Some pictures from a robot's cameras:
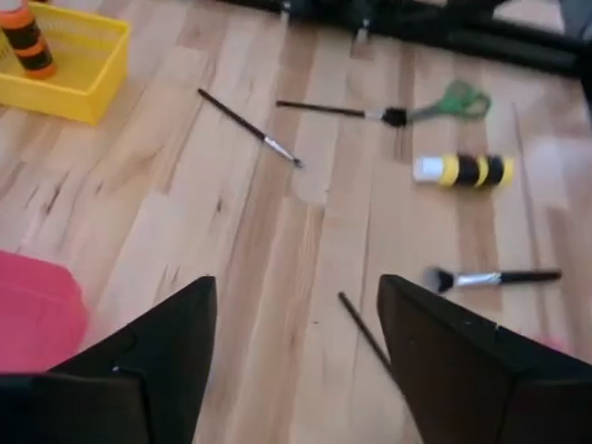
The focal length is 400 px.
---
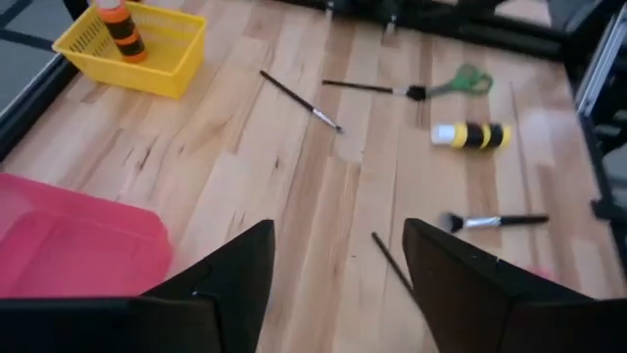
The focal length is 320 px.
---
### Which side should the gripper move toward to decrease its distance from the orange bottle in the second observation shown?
left

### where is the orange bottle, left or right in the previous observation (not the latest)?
left

